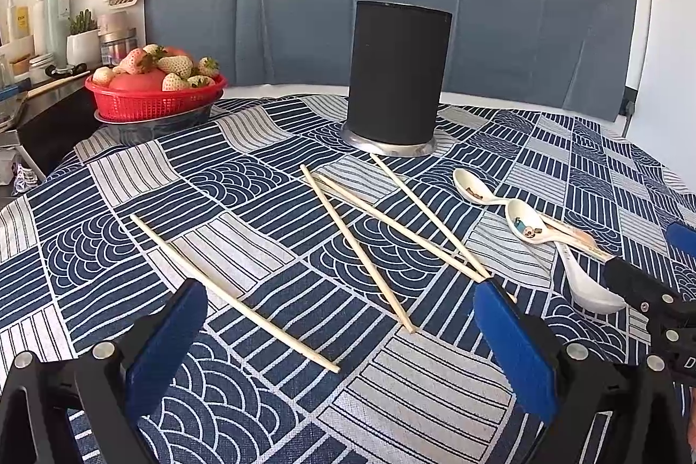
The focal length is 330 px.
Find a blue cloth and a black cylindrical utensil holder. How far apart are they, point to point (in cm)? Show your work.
Blue cloth: at (406, 440), depth ≈ 10.9 cm
Black cylindrical utensil holder: at (400, 41), depth ≈ 30.0 cm
Gap in the image plane ≈ 25.5 cm
Depth gap = 30.0 - 10.9 = 19.1 cm
Straight-line distance = sqrt(gap in the image plane^2 + depth gap^2) = sqrt(25.5^2 + 19.1^2) = 31.9 cm
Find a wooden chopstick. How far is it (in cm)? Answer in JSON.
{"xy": [189, 269], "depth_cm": 18.1}
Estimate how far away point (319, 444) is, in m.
0.106
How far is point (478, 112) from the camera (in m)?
0.537
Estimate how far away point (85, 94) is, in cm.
35.0
